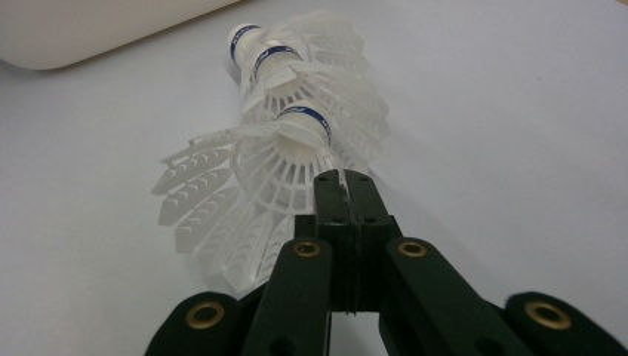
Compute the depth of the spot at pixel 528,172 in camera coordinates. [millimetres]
148 millimetres
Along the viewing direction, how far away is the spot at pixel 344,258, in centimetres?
7.8 centimetres
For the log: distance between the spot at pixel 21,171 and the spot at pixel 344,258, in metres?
0.172 metres
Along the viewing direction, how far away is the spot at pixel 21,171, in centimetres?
15.7 centimetres
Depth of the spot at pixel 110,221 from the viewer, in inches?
5.5 inches
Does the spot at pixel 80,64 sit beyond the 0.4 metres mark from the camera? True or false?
False
